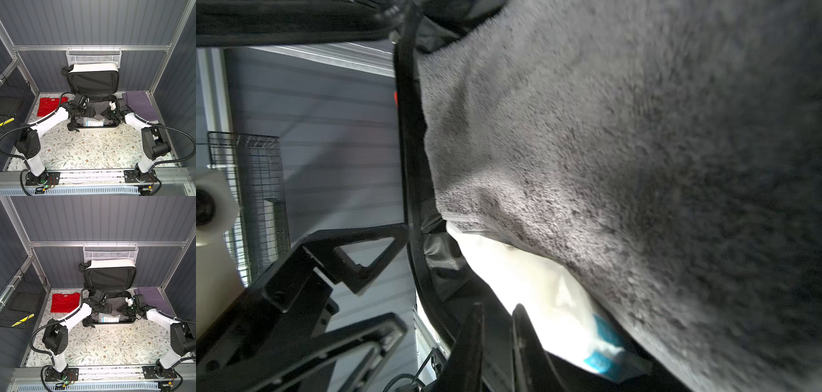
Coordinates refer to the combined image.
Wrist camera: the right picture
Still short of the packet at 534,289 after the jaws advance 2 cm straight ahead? yes
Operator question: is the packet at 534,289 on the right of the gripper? yes
